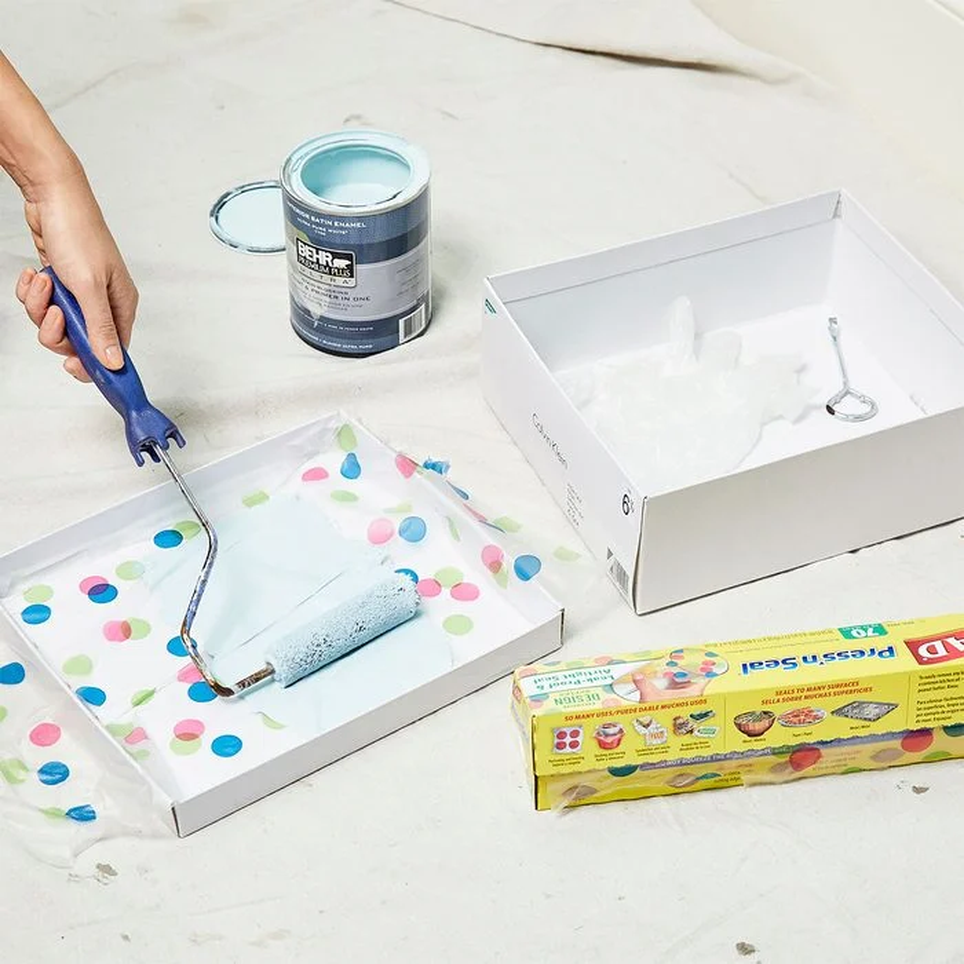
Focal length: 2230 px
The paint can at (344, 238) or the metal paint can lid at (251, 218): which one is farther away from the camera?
metal paint can lid
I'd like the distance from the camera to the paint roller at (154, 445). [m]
1.447
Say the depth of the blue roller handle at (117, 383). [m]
1.442
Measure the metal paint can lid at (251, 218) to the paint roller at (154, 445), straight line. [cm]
39.9
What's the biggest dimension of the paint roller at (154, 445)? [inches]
12.1
